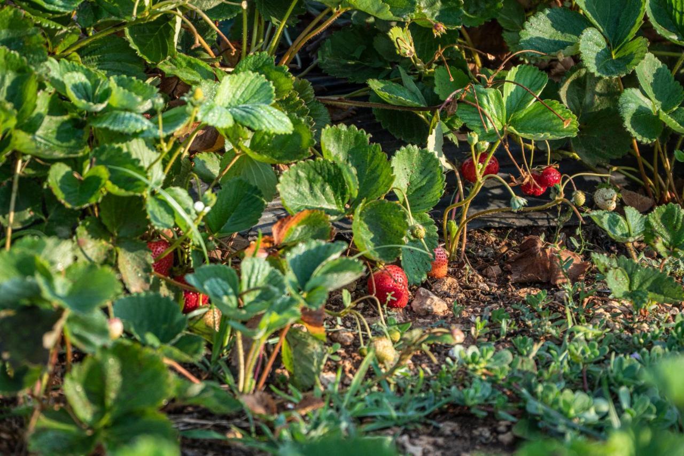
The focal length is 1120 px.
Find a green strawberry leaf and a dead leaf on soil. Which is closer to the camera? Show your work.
Green strawberry leaf: pixel (117, 384), depth ≈ 60.5 cm
Dead leaf on soil: pixel (544, 263), depth ≈ 86.5 cm
Comparison: 60.5 < 86.5
Closer to the camera: green strawberry leaf
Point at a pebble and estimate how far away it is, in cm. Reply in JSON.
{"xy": [428, 304], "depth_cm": 81.5}
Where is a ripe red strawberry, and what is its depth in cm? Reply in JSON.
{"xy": [390, 286], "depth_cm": 79.8}
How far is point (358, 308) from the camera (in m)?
0.824
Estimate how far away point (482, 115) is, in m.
0.863
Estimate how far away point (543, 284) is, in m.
0.868
